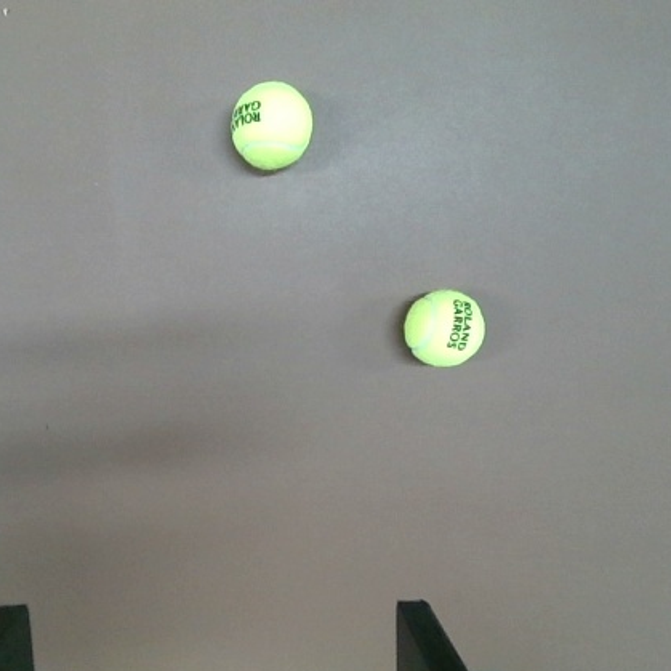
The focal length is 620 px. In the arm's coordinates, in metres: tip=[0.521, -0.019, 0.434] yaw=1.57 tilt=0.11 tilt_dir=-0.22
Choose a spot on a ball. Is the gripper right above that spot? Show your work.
Ball: at (271, 124)
Where the gripper would land: (250, 345)
Error right in the picture ≈ 0.021 m
Error up in the picture ≈ 0.188 m
Picture right, in the arm's axes = (cos(yaw), sin(yaw)) = (cos(1.57), sin(1.57)) = (0.001, 1.000)
Picture up, in the arm's axes = (-sin(yaw), cos(yaw)) = (-1.000, 0.001)
Move = error right · picture right + error up · picture up = 0.021 · (0.001, 1.000) + 0.188 · (-1.000, 0.001) = (-0.188, 0.021) m
Goal = tip + move = (0.521, -0.019) + (-0.188, 0.021) = (0.333, 0.002) m
Distance to move = √((-0.188)² + 0.021²) = 0.189 m
Lined up (within 0.02 m)? 0.189 ≥ 0.02, so no
